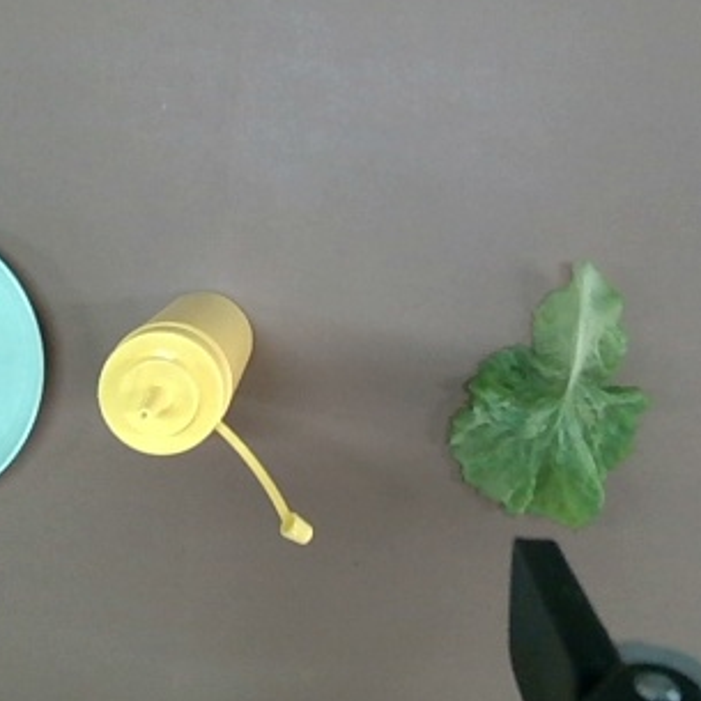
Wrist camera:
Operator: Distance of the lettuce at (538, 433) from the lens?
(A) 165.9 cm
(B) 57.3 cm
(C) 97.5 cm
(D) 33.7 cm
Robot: B
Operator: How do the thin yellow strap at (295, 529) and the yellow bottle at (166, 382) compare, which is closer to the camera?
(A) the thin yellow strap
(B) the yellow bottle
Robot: B
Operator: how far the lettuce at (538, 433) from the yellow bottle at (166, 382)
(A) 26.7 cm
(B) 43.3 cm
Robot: A
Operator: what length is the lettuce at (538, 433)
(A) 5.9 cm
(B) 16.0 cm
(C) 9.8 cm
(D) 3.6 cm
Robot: B
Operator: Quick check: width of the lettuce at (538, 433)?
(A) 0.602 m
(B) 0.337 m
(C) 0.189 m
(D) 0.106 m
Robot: D
